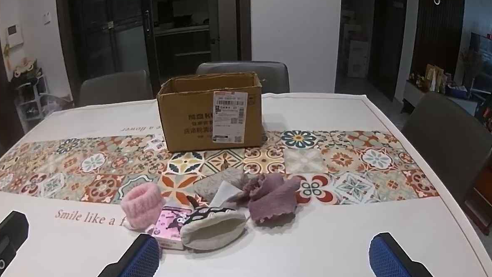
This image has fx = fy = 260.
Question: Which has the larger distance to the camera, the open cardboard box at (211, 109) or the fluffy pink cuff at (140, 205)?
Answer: open cardboard box

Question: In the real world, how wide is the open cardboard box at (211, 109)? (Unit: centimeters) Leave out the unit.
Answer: 23

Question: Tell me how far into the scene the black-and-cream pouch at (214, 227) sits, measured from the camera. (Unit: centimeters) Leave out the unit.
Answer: 37

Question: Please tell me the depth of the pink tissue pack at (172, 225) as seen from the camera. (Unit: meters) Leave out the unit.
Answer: 0.38

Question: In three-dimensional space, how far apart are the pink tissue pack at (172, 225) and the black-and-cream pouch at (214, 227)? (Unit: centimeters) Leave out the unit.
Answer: 7

